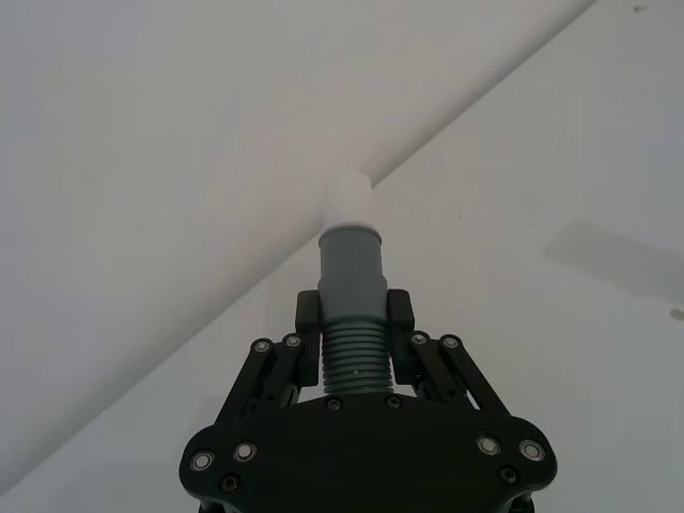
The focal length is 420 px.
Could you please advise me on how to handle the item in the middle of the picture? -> Please grip it gently but firmly around its smooth middle part so that it doesn't slip or get squashed.
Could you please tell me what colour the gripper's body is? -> It is black.
The spot seen at column 352, row 278 to pixel column 653, row 122, how far in cm? No need to be exact. Number only. -> 25
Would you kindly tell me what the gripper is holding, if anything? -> It is holding a grey-green cylindrical object with a ribbed lower part and a white tip between its two fingers.
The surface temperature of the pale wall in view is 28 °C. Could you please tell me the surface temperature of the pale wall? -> The surface temperature of the pale wall is 28 °C.
Please tell me the depth of the spot seen at column 352, row 278 as seen from the camera. Report lengths in cm. No need to be exact. Number only. -> 15
In the actual world, pixel column 454, row 274 is how far from pixel column 673, row 231 in cm? No need to be exact. Number only. -> 12
